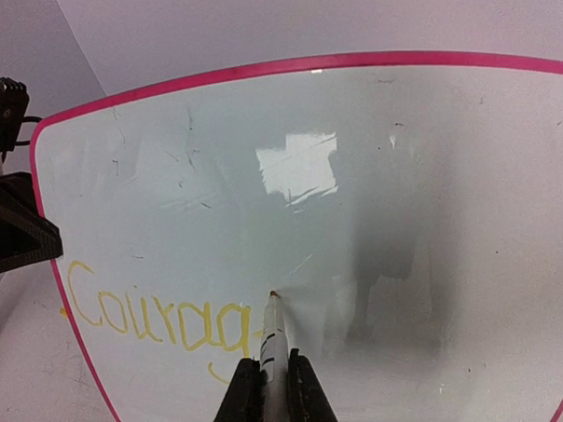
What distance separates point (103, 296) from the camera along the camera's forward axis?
177mm

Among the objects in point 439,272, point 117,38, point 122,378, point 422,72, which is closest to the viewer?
point 422,72

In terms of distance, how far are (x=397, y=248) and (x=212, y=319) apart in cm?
9.9

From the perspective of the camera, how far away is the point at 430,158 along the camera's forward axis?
0.374 ft

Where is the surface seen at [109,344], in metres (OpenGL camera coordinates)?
(-0.120, -0.094, -0.190)

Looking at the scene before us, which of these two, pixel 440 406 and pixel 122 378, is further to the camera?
pixel 122 378

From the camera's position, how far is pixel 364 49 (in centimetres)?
47.5

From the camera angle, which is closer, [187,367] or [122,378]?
[187,367]

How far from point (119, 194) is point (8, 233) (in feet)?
0.398

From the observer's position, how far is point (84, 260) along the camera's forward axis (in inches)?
6.79

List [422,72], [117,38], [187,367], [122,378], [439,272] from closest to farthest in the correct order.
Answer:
1. [422,72]
2. [439,272]
3. [187,367]
4. [122,378]
5. [117,38]

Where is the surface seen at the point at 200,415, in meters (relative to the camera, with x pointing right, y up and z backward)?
(-0.056, -0.144, -0.190)

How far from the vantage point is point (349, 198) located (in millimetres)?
126

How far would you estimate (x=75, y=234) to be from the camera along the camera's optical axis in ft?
0.554

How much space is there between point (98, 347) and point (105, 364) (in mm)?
16

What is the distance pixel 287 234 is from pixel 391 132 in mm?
60

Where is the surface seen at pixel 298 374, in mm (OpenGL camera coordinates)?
(5, -44, -80)

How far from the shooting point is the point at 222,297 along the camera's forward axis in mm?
154

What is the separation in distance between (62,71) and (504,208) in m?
0.892

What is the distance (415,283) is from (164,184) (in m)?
0.122

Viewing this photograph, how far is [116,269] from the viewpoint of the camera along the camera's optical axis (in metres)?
0.167

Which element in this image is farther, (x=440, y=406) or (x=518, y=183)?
(x=440, y=406)

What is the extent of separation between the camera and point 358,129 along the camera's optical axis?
0.117 metres
